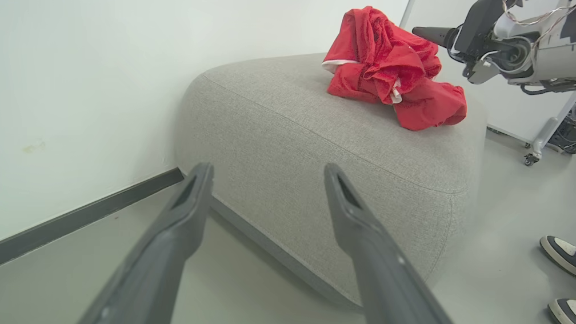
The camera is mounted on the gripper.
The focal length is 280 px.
Operator: how far away is the seat located at (299, 132) from the camera in this shot
Give it in inches. Reply in plain English.
Robot: The seat located at (299, 132) is at a depth of 17.4 inches.
Operator: I'd like the distance from the camera to the point at (410, 197). Give it in inches. Reply in plain English.
Robot: The point at (410, 197) sits 15.2 inches from the camera.
Operator: Say how far the seat located at (299, 132) is from the point at (401, 62). Give it in inches. Reply in plain English.
Robot: As the crow flies, the seat located at (299, 132) to the point at (401, 62) is 7.4 inches.
Operator: Estimate the distance from the camera to the point at (180, 155). Give it in inches. Reply in plain English.
Robot: From the lens, the point at (180, 155) is about 23.3 inches away.
Operator: depth from camera for the point at (323, 320)
Give it in inches. Reply in plain English.
Robot: The distance from the camera to the point at (323, 320) is 21.1 inches.
Operator: If I'm looking through this camera, how far away is the point at (102, 28) in inches? Reply in plain English.
Robot: The picture puts the point at (102, 28) at a depth of 16.2 inches.
Operator: How far is the point at (61, 233) from where the picture was taken in inches? Reply in plain English.
Robot: The range from the camera to the point at (61, 233) is 20.2 inches.
